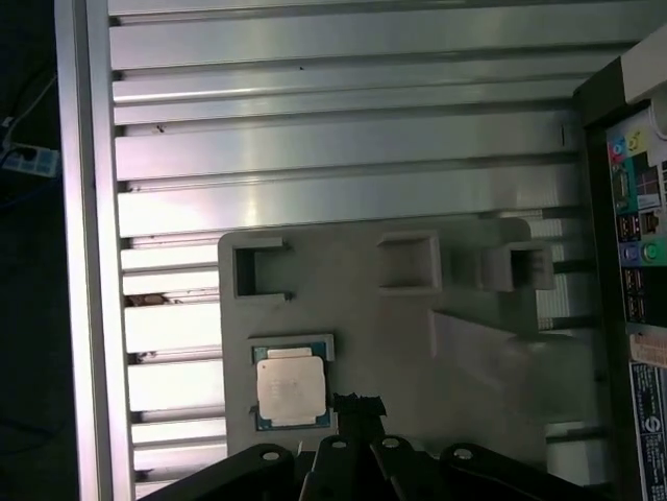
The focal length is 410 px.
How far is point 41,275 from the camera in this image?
107.0cm

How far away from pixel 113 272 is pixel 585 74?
1.209 ft

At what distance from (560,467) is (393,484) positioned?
0.26m

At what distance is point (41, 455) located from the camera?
106.2cm

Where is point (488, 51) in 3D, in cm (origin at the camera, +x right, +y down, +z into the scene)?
(11.4, -14.9, 29.9)

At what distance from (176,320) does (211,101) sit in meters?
0.16

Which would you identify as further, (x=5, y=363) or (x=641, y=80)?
(x=5, y=363)

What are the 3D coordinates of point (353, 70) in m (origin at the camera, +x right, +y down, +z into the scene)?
(0.015, -0.133, 0.296)

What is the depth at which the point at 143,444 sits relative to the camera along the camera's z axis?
0.28 m

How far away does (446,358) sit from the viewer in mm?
263

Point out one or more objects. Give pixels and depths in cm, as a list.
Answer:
- grey plastic fixture plate [417,344]: 28.2 cm
- small square cpu [291,388]: 26.3 cm

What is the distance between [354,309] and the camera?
281 millimetres

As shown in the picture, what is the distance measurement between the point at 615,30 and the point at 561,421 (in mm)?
304

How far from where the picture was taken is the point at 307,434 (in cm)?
26.6

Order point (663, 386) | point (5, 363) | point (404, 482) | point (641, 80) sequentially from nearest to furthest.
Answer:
point (404, 482)
point (641, 80)
point (663, 386)
point (5, 363)

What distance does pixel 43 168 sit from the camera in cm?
107.5

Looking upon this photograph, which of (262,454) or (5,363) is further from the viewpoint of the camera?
(5,363)

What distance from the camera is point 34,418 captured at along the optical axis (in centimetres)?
106.1
